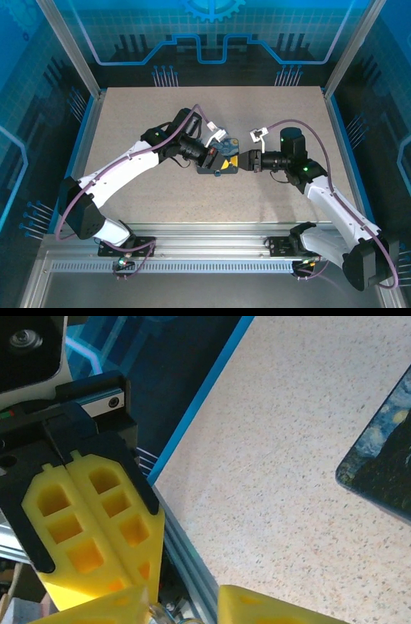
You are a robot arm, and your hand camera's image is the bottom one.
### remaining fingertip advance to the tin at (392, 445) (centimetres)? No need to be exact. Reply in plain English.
The axial distance from the jaws to the tin at (392, 445) is 16 cm.

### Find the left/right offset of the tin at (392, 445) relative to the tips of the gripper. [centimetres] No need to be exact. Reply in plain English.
The lateral offset of the tin at (392, 445) from the gripper fingertips is 17 cm to the right.

